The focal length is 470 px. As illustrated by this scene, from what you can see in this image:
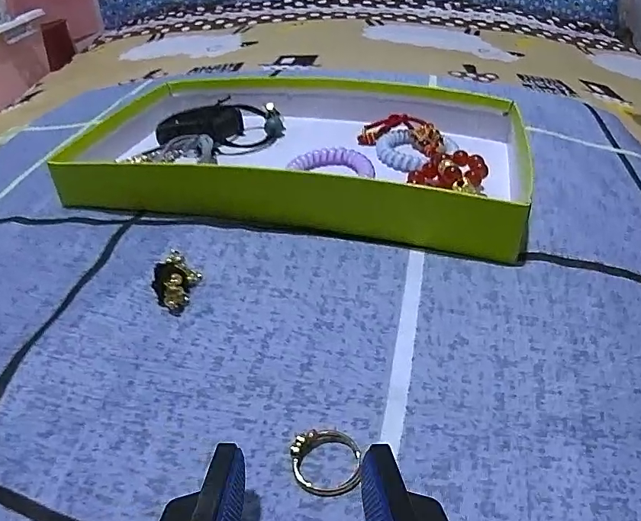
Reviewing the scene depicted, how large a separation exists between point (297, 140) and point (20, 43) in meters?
1.111

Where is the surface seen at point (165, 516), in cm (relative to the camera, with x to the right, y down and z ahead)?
(-3.2, 5.2, 8.2)

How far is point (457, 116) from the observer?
317 millimetres

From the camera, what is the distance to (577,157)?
0.301 meters

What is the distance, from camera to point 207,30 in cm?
107.9

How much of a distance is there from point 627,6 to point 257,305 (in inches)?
59.54

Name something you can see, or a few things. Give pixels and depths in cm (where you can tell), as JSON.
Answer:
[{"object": "gold ring", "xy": [324, 463]}, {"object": "small black-and-gold ornament", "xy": [175, 281], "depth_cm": 19.6}]

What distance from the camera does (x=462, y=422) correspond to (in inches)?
5.71

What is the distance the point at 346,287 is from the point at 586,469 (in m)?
0.120

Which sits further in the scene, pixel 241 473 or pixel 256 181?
pixel 256 181

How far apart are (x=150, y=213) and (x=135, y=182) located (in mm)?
21

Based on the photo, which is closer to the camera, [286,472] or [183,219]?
[286,472]

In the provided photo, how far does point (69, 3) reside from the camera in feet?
4.241

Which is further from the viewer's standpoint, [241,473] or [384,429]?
[384,429]

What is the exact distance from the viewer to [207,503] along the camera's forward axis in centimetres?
8.5

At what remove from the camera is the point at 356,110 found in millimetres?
339

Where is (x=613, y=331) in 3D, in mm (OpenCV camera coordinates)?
(126, 25, 172)

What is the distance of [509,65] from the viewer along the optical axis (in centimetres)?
76.1
